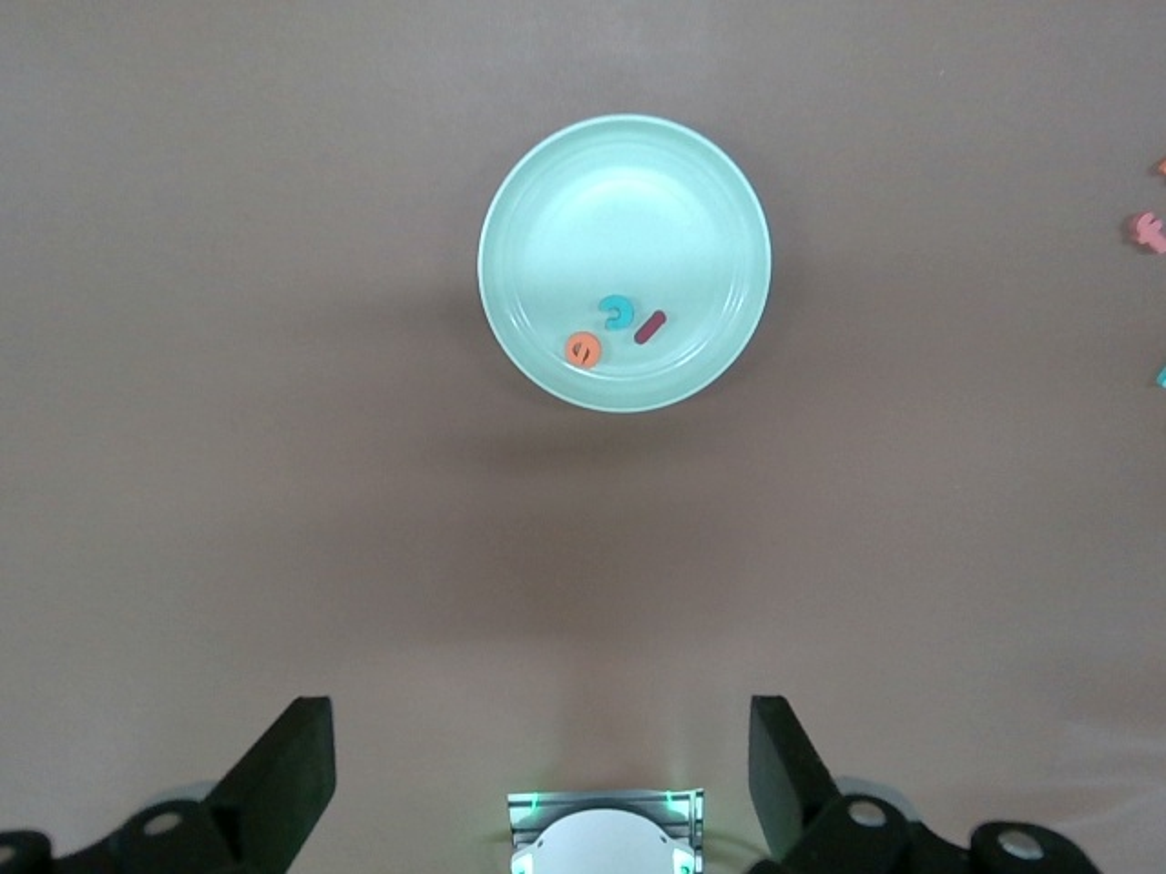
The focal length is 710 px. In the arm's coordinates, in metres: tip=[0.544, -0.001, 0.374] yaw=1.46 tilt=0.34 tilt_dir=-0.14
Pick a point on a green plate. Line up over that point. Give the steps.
Green plate: at (549, 192)
Going straight down, the gripper lands at: (576, 316)
Offset right in the image ≈ -0.017 m
Offset up in the image ≈ 0.086 m
Image right, in the arm's axes = (cos(yaw), sin(yaw)) = (cos(1.46), sin(1.46)) = (0.111, 0.994)
Image up, in the arm's axes = (-sin(yaw), cos(yaw)) = (-0.994, 0.111)
Move = offset right × image right + offset up × image up = -0.017 × (0.111, 0.994) + 0.086 × (-0.994, 0.111) = (-0.087, -0.007) m
New position = tip + move = (0.544, -0.001) + (-0.087, -0.007) = (0.457, -0.008) m
Length of the move = √((-0.087)² + (-0.007)²) = 0.087 m
Already lined up (within 0.02 m)? 0.087 ≥ 0.02, so no
